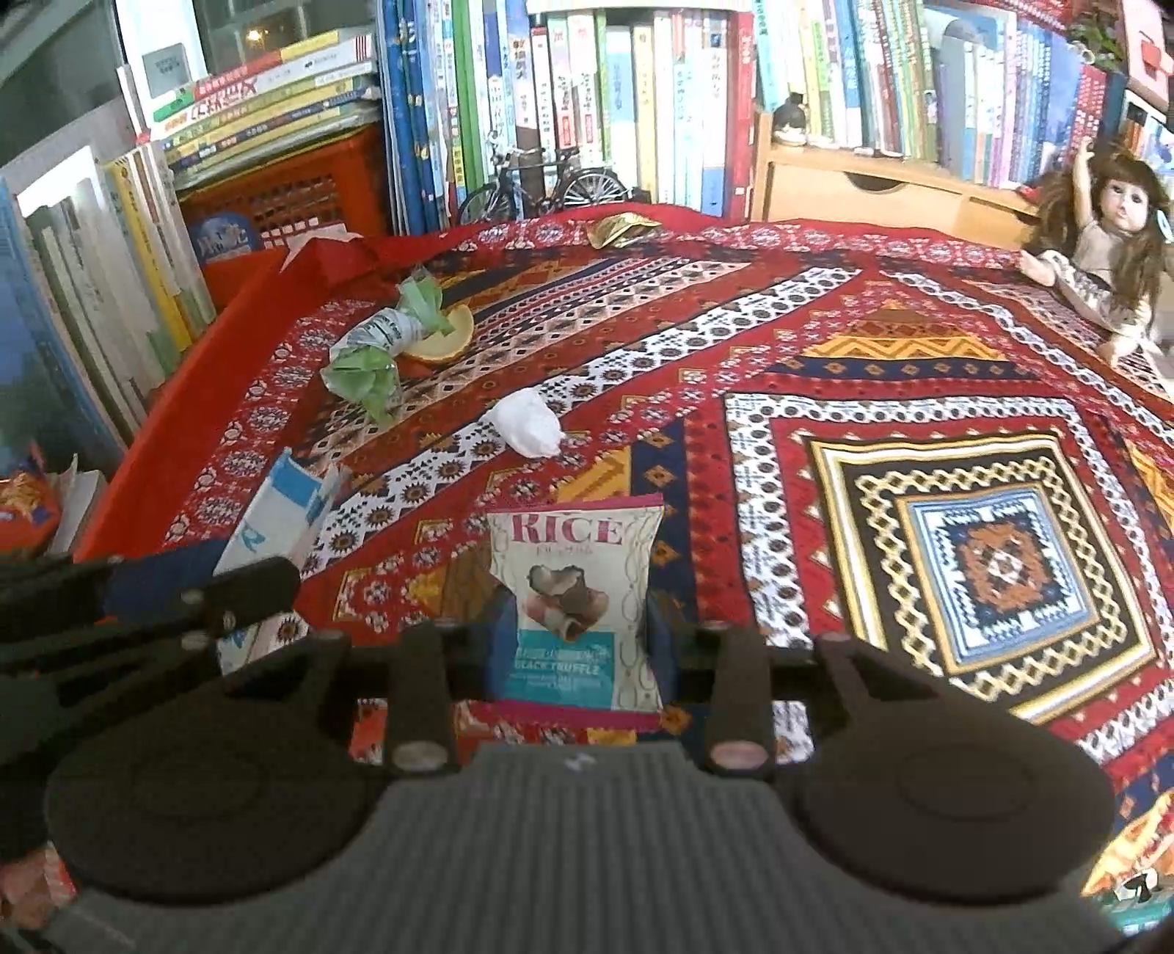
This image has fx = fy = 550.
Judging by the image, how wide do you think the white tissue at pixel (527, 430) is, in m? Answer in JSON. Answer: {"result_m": 0.032}
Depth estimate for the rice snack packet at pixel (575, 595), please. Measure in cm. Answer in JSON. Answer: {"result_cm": 14.1}
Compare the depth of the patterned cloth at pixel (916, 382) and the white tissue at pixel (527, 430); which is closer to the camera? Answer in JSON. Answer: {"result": "white tissue"}
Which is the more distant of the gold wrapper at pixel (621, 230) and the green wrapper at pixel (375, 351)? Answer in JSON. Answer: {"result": "gold wrapper"}
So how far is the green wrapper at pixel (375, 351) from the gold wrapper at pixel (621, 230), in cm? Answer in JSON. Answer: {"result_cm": 27.1}
